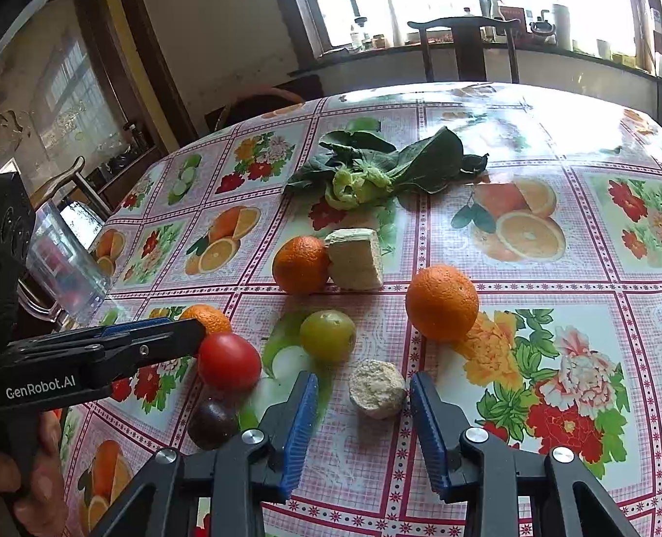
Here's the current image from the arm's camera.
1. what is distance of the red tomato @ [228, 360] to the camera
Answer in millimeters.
135 millimetres
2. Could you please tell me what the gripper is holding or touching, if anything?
The gripper does not appear to be holding anything.
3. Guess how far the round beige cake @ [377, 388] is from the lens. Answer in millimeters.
109 millimetres
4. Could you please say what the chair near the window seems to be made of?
Dark wood.
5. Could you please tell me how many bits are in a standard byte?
Eight bits.
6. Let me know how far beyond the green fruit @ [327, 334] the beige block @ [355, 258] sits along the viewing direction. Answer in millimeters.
26 millimetres
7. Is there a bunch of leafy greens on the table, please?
Yes, there is.
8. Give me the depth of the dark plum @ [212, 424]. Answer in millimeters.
116 millimetres
